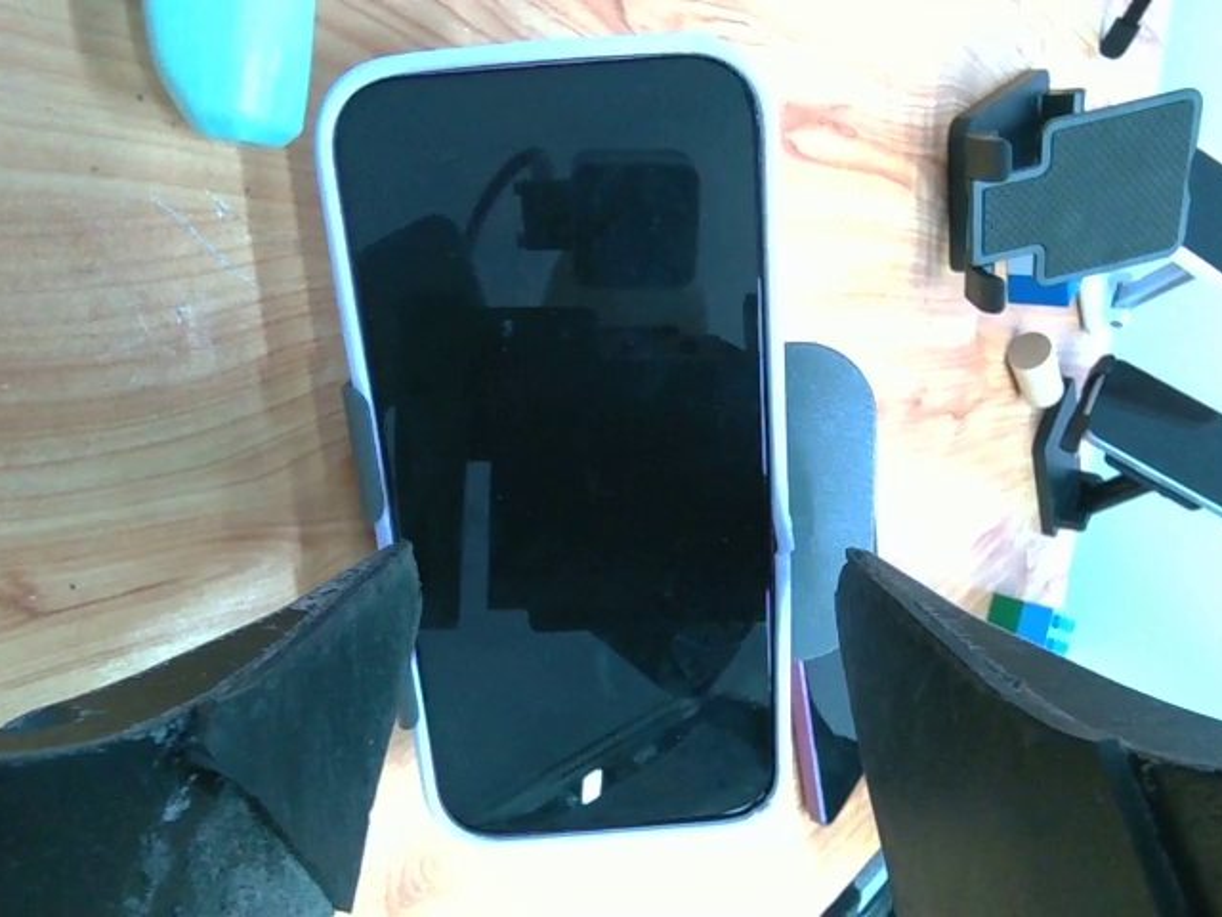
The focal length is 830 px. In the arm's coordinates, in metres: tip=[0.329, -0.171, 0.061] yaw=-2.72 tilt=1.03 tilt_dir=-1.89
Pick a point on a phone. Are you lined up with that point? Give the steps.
Phone: at (543, 167)
Spot straight below the gripper: (594, 553)
Gap right in the picture ≈ -0.010 m
Gap up in the picture ≈ 0.068 m
Picture right, in the arm's axes = (cos(yaw), sin(yaw)) = (cos(-2.72), sin(-2.72)) = (-0.912, -0.409)
Picture up, in the arm's axes = (-sin(yaw), cos(yaw)) = (0.409, -0.912)
Move = gap right * picture right + gap up * picture up = -0.010 * (-0.912, -0.409) + 0.068 * (0.409, -0.912) = (0.037, -0.058) m
Goal = tip + move = (0.329, -0.171) + (0.037, -0.058) = (0.366, -0.229) m
Length of the move = sqrt(0.037^2 + (-0.058)^2) = 0.069 m
Lined up (within 0.02 m)? 0.069 >= 0.02, so no
